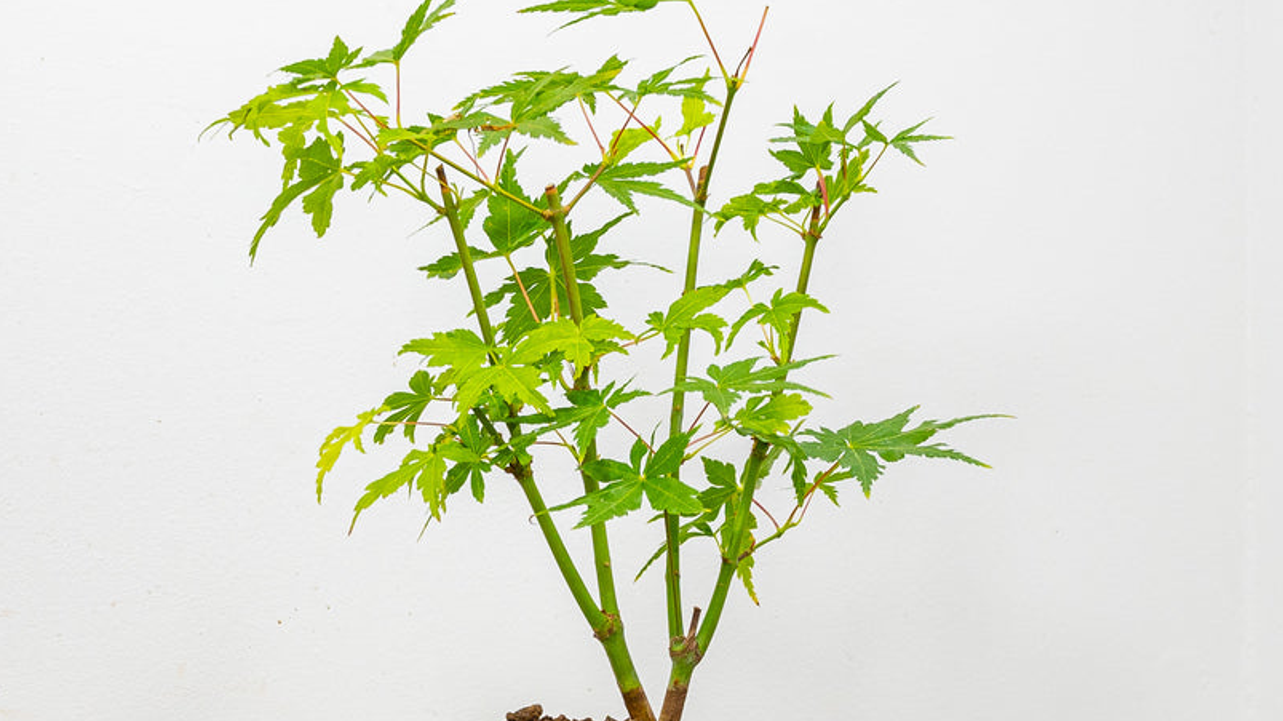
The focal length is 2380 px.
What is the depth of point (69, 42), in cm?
80.4
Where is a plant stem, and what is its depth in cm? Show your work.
Pixel: (679, 402)
Opposite edges: (670, 697), (726, 74)
Apparent size = sqrt((726 - 670)^2 + (697 - 74)^2) = 626 px
Physical size: about 17.1 cm
Distance = focal length * physical size / apparent size = 2380 * 17.1 / 626 = 65.0 cm
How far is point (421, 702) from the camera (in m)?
0.850
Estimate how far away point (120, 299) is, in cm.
80.8
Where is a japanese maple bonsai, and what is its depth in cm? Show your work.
Pixel: (598, 302)
Opposite edges: (419, 5), (751, 593)
Apparent size = sqrt((751 - 419)^2 + (593 - 5)^2) = 675 px
Physical size: about 18.8 cm
Distance = focal length * physical size / apparent size = 2380 * 18.8 / 675 = 66.3 cm
